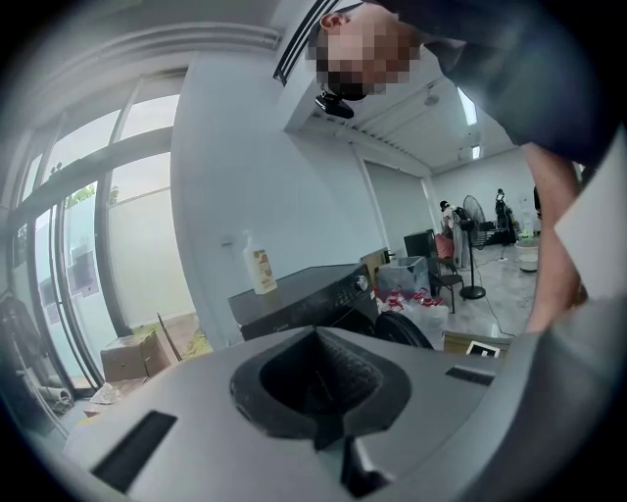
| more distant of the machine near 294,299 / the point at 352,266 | the point at 352,266 |
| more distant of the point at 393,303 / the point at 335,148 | the point at 335,148 |
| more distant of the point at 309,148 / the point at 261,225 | the point at 309,148 |
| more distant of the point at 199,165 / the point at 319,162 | the point at 319,162 |
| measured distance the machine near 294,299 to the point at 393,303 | 98.2 cm |
